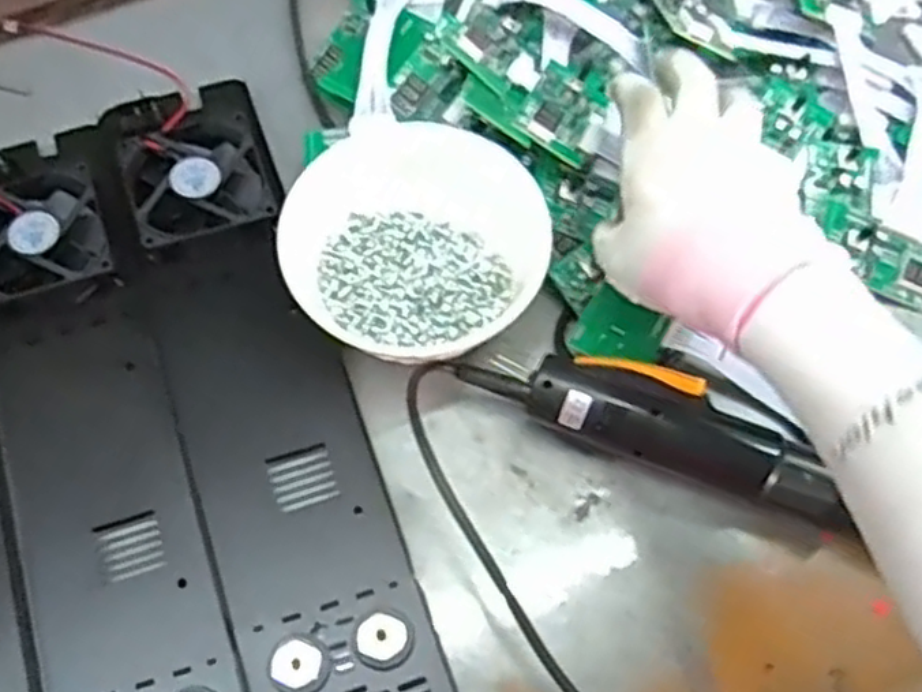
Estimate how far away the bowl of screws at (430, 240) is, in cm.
49.2
